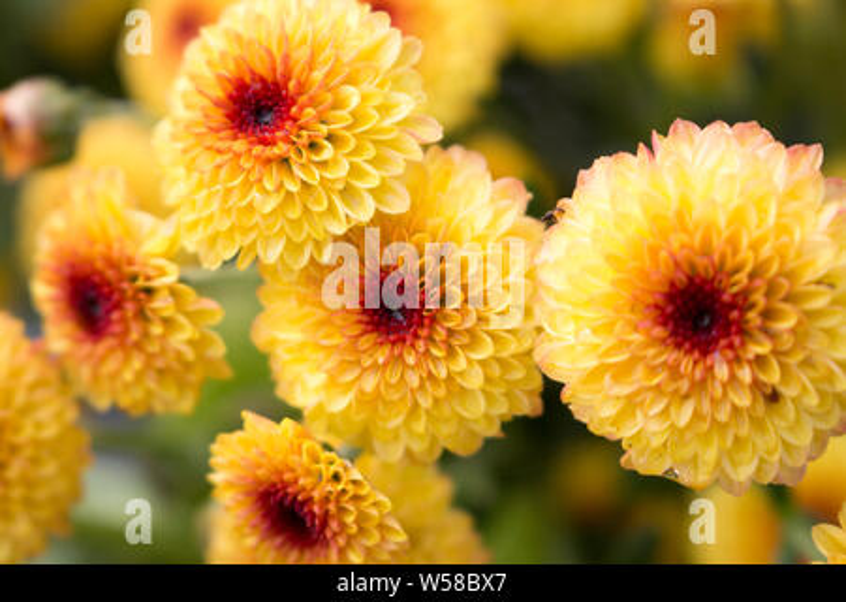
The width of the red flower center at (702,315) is 1.3 centimetres.
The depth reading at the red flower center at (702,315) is 22.4 centimetres.
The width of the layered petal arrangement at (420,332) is 5.0 centimetres.
